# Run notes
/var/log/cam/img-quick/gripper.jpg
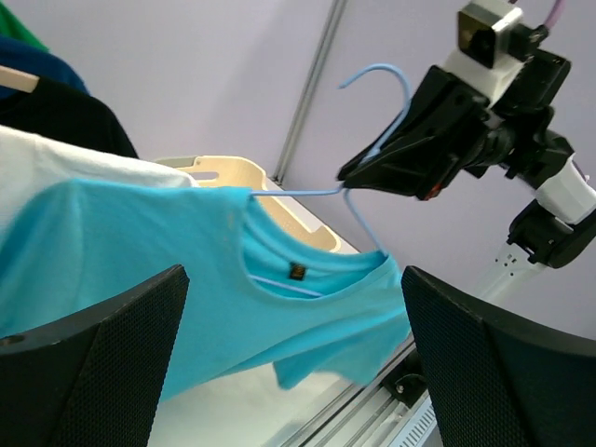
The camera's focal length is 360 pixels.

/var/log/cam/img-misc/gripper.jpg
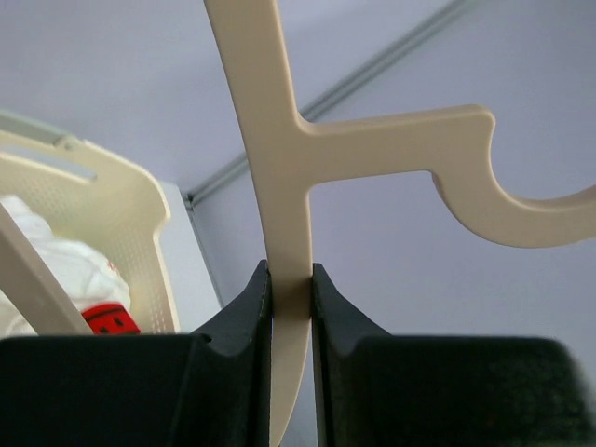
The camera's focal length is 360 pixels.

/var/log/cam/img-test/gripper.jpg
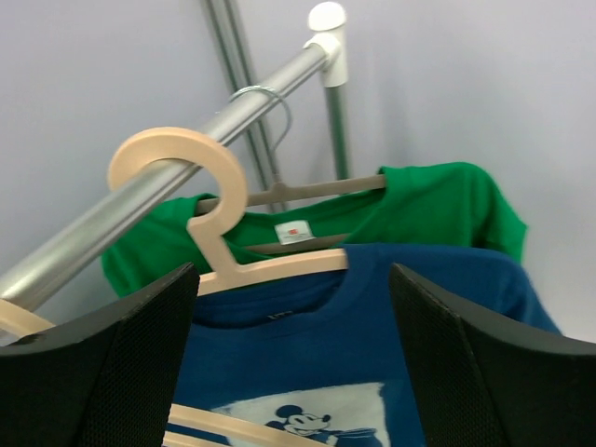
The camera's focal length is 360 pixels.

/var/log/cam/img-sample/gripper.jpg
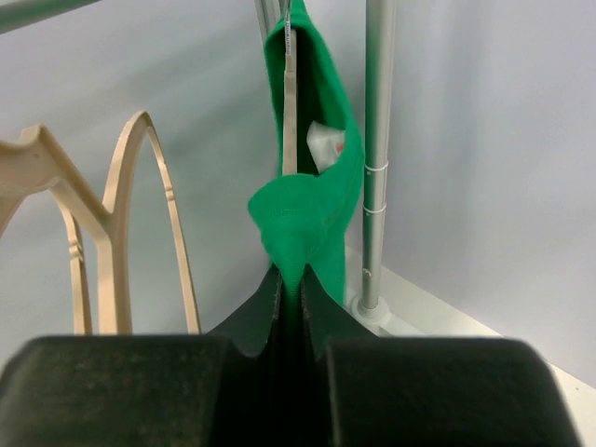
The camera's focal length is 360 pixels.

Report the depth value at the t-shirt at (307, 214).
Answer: approx. 5.7 in
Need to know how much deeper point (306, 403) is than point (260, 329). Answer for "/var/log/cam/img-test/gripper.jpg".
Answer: approx. 2.5 in
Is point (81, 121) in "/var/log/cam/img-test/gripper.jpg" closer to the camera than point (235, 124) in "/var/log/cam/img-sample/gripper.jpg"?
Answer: yep
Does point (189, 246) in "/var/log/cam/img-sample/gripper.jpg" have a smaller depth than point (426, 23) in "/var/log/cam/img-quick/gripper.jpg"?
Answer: yep
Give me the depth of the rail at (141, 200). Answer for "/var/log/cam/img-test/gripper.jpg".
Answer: approx. 7.4 in
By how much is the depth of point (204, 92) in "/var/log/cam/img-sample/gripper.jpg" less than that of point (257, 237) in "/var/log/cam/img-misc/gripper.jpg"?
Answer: 20.6 in
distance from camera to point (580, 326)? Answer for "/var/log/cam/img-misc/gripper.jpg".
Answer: approx. 23.6 in
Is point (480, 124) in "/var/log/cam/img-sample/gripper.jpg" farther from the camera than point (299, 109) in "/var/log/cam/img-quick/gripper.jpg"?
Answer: nope
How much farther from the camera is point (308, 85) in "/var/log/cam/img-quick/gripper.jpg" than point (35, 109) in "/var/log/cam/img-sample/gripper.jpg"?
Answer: 34.8 in
